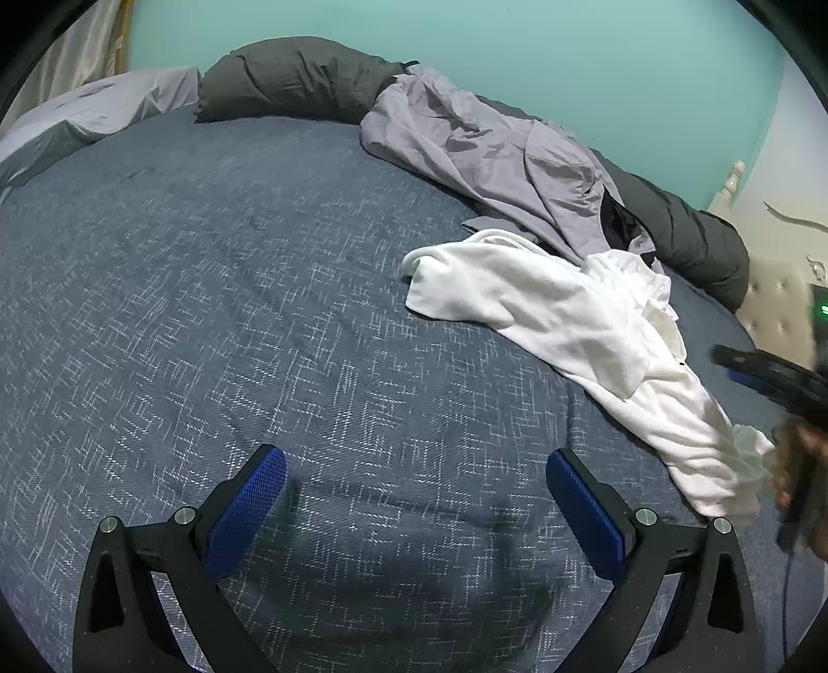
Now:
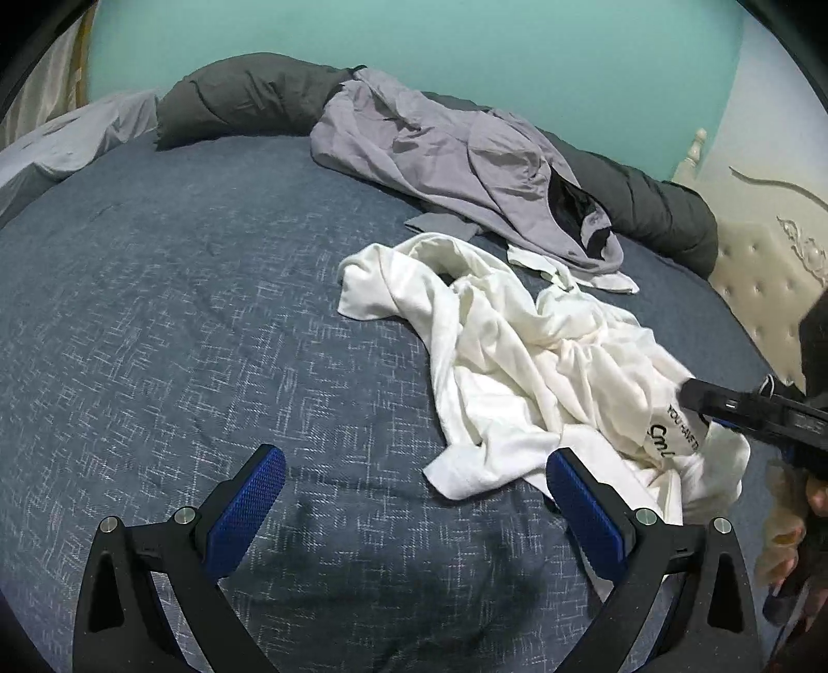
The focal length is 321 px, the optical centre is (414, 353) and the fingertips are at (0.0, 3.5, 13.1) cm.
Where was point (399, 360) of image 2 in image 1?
[469, 368]
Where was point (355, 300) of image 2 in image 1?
[430, 293]
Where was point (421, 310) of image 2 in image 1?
[495, 315]
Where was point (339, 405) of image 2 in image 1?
[406, 414]
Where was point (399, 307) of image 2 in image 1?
[473, 309]
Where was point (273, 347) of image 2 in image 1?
[329, 338]
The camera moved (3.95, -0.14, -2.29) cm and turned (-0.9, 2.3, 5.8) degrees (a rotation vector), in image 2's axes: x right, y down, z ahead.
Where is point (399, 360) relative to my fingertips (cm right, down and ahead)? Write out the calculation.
Match in image 1: (469, 368)
Lens distortion: small
Without the rotation = (469, 368) rotated by (0.9, -2.3, -5.8) degrees = (457, 358)
Disparity in x = 457 - 399 = 58 px
Pixels from centre = 457 - 414 = 43 px
Depth = (focal length * move right - pixels from centre * move ahead) / disparity = (321 * 3.95 - 43 * (-2.29)) / 58 = (1267.95 - (-98.47)) / 58 = 1366.42 / 58 = 23.6 cm
Right of the camera = (x - centre x) * depth / focal length = (399 - 414) * 23.6 / 321 = -1.1 cm
Down from the camera = (y - centre y) * depth / focal length = (360 - 353) * 23.6 / 321 = 0.5 cm
Offset = (right, down, depth) - fingertips = (-1.1, 0.5, 23.6) - (0.0, 3.5, 13.1) = (-1.1, -3.0, 10.5) cm
Would the fingertips close on that exact spot? no
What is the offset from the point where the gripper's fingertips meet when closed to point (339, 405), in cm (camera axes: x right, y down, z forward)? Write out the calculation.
Match in image 1: (406, 414)
Lens distortion: small
Without the rotation = (406, 414) rotated by (0.9, -2.3, -5.8) degrees = (399, 410)
Disparity in x = 399 - 339 = 60 px
Pixels from centre = 399 - 414 = -15 px
Depth = (focal length * move right - pixels from centre * move ahead) / disparity = (321 * 3.95 - (-15) * (-2.29)) / 60 = (1267.95 - 34.35) / 60 = 1233.6 / 60 = 20.6 cm
Right of the camera: about -5.0 cm
Down from the camera: about 3.4 cm
Offset = (right, down, depth) - fingertips = (-5.0, 3.4, 20.6) - (0.0, 3.5, 13.1) = (-5.0, -0.1, 7.5) cm
Would the fingertips close on that exact spot? no
